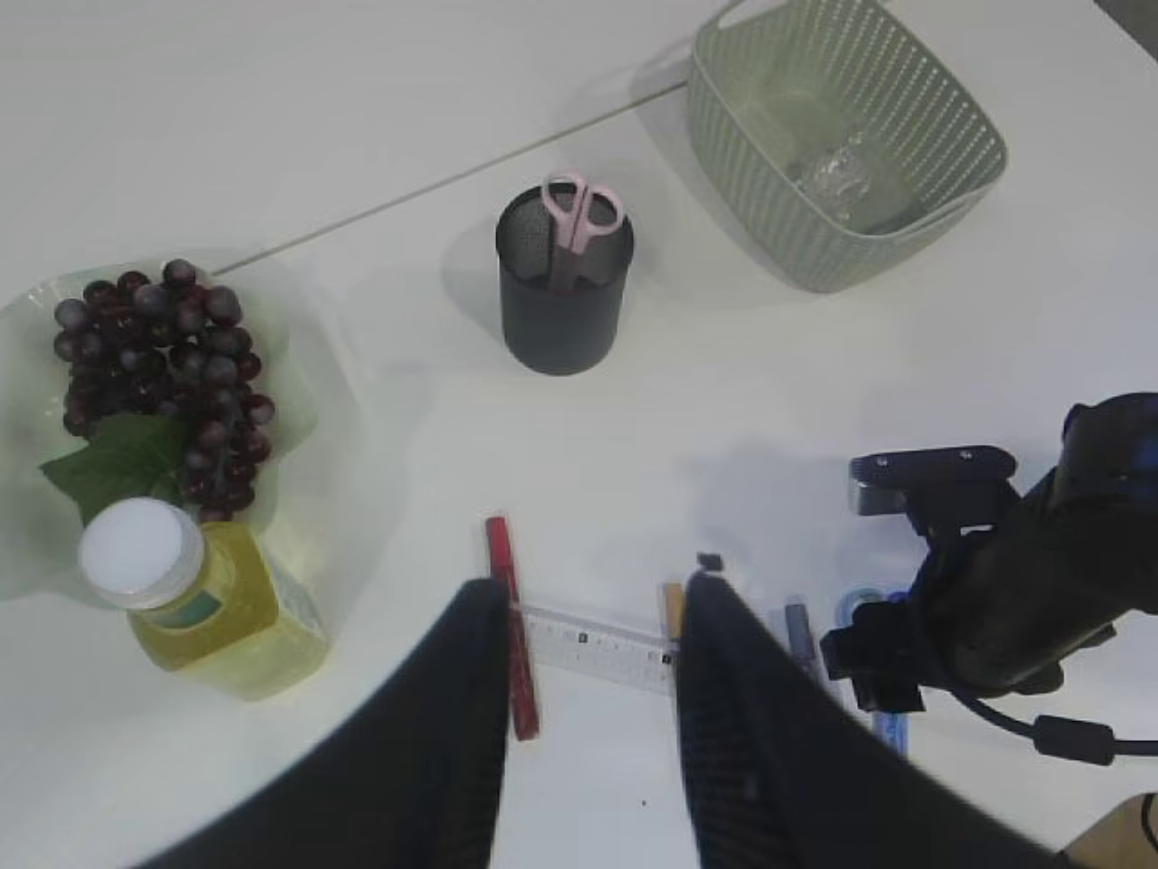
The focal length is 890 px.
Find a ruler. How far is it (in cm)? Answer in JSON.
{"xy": [608, 652], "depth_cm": 52.5}
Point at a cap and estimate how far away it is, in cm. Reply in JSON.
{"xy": [142, 547], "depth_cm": 33.8}
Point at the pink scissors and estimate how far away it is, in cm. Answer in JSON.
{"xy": [576, 230], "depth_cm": 55.5}
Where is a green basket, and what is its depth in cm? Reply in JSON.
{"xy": [793, 82], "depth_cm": 71.2}
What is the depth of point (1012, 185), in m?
0.70
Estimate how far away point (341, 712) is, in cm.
51.1
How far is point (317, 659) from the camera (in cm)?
50.7
